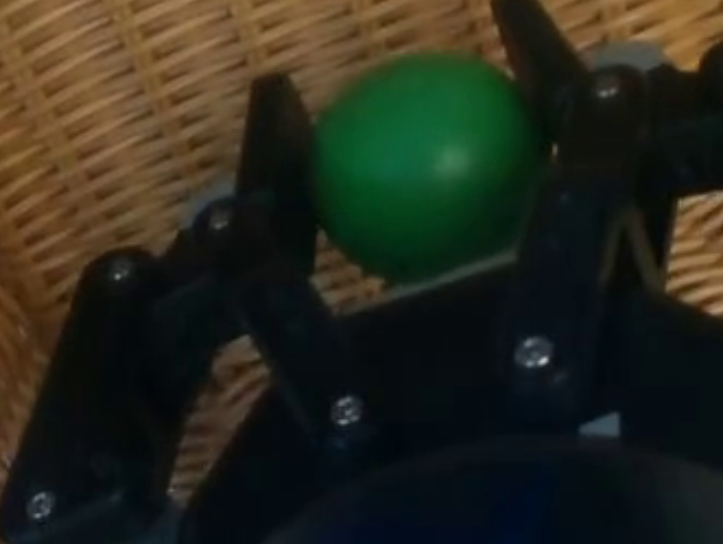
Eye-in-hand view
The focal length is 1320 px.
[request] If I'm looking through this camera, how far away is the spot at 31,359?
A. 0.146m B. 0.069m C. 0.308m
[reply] C. 0.308m
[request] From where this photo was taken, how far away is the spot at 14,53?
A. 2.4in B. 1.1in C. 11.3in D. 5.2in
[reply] C. 11.3in
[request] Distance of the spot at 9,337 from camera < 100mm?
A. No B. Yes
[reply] A. No
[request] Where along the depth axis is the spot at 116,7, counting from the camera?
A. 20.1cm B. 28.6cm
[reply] B. 28.6cm
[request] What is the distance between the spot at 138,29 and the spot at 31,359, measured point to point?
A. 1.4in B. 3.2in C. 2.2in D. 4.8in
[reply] B. 3.2in
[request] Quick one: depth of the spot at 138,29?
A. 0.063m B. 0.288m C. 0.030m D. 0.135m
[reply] B. 0.288m
